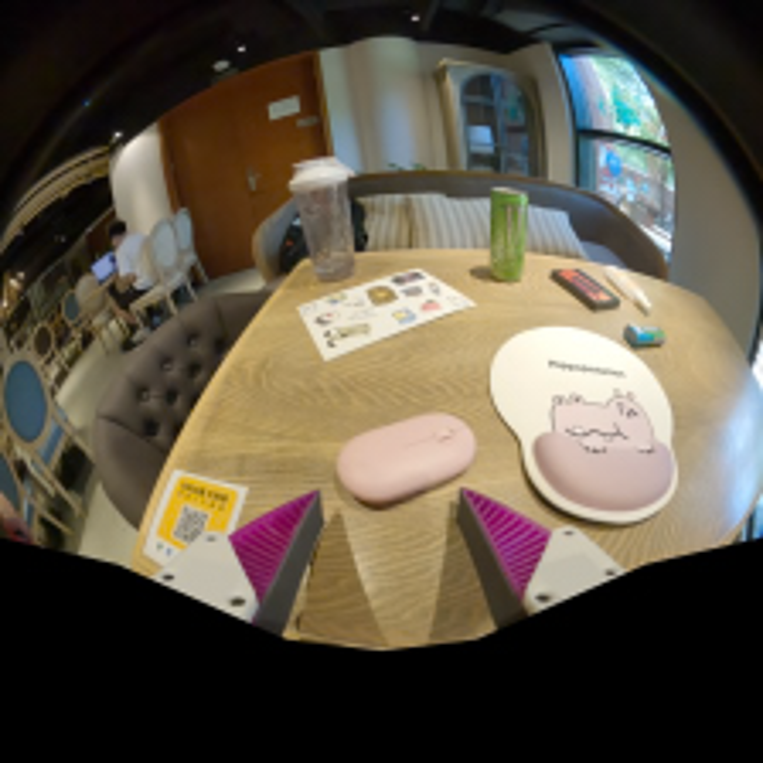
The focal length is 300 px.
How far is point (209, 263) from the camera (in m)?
2.970
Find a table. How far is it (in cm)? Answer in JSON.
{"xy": [325, 403], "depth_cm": 28.6}
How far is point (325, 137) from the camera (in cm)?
214.6
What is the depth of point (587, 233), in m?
1.156
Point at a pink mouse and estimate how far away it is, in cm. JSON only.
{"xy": [410, 458], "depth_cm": 21.4}
